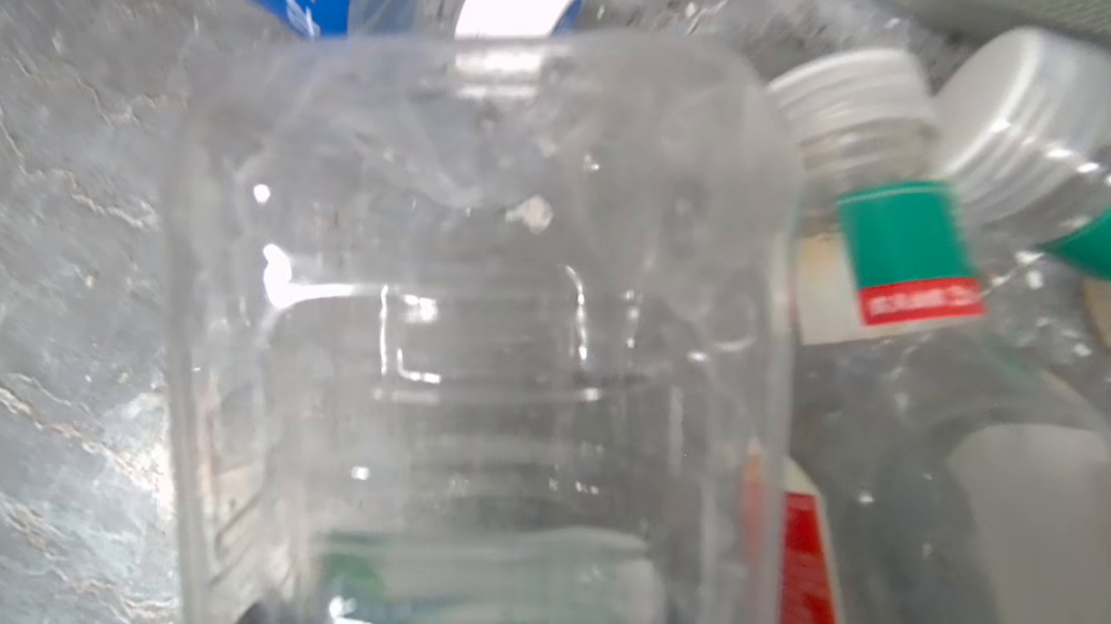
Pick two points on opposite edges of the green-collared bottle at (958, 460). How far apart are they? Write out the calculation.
Actual size ≈ 6.2 cm
Edges: (786, 506), (1104, 422)
Size in pixels = √((1104 − 786)² + (506 − 422)²) = 329 px
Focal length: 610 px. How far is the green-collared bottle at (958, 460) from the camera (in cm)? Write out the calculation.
Depth = focal length × actual size ÷ size in pixels = 610 × 6.2 ÷ 329 = 11.5 cm
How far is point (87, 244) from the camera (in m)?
0.181
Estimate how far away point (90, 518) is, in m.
0.170
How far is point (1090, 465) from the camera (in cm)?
11.5
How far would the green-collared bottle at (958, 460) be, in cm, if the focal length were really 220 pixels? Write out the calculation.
Depth = focal length × actual size ÷ size in pixels = 220 × 6.2 ÷ 329 = 4.1 cm
